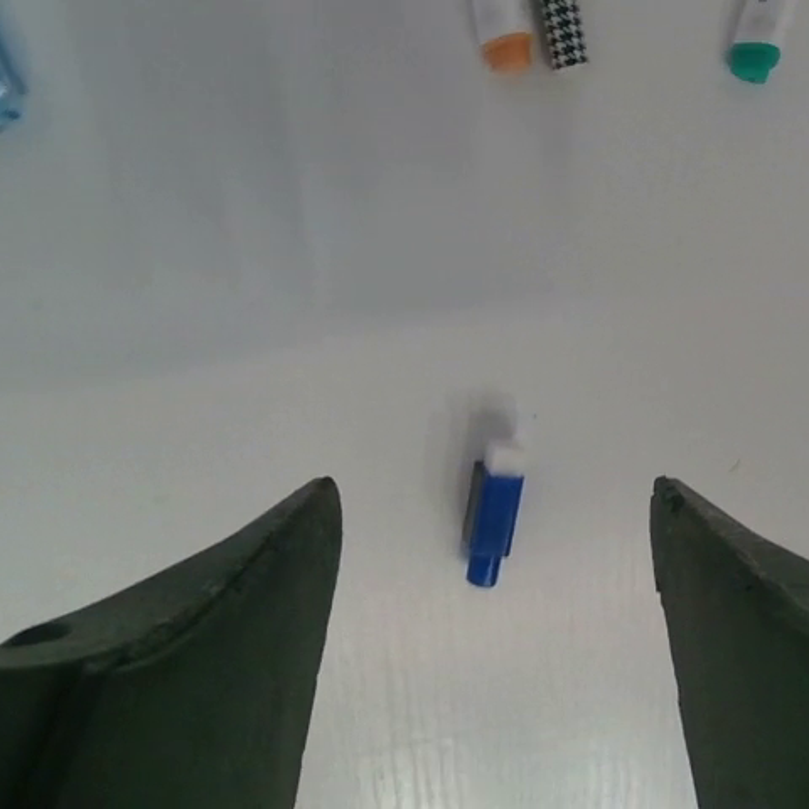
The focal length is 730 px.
### Suppose the arm on whichever side of the frame is closer handles the teal cap near (x=754, y=58). Is that the right-side arm? Answer in JSON.
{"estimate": "yes"}

### To fix the centring error on the teal cap near (x=754, y=58), should the camera be rotated right or left? Answer in JSON.
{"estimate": "right"}

